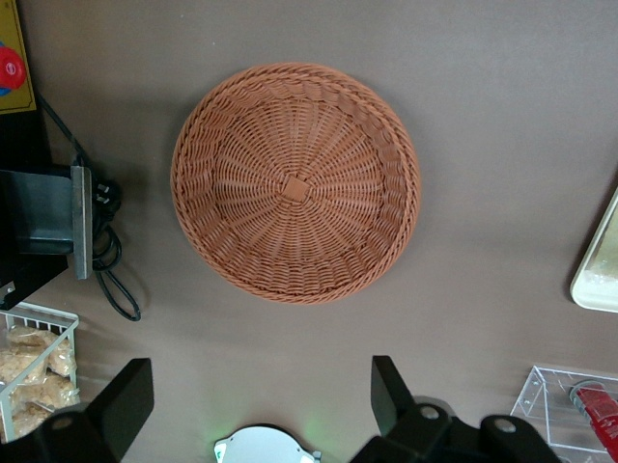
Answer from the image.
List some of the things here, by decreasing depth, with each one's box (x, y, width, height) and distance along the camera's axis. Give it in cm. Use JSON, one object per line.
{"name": "clear plastic bag", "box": [12, 373, 67, 39], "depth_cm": 62.7}
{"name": "clear plastic bag", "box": [7, 325, 69, 52], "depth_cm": 61.0}
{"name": "clear plastic container", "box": [511, 366, 107, 97], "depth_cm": 60.1}
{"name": "white plastic basket", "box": [0, 303, 79, 139], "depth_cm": 59.6}
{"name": "white tray", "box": [571, 190, 47, 123], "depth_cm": 51.1}
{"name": "round wicker basket", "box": [171, 63, 250, 241], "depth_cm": 47.6}

